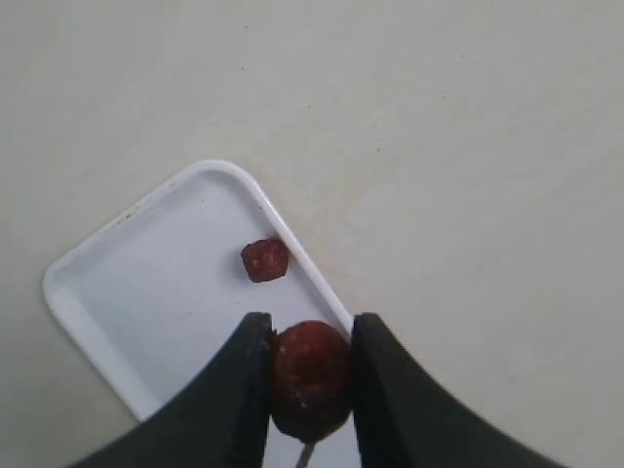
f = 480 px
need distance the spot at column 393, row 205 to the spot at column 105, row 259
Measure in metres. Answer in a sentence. The spot at column 393, row 205 and the spot at column 105, row 259 sit about 0.197m from each other.
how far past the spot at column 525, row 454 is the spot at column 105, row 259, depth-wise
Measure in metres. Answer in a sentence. Along the optical axis, the spot at column 105, row 259 lies beyond the spot at column 525, row 454 by 0.263m.
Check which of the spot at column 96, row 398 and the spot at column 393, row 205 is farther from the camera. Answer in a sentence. As for the spot at column 96, row 398 and the spot at column 393, row 205, the farther away is the spot at column 96, row 398.
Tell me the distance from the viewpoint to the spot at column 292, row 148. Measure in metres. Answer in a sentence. The distance from the camera to the spot at column 292, row 148 is 0.267m.
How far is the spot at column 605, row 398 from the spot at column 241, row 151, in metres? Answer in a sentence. The vector from the spot at column 605, row 398 to the spot at column 241, row 151 has a length of 0.246m.
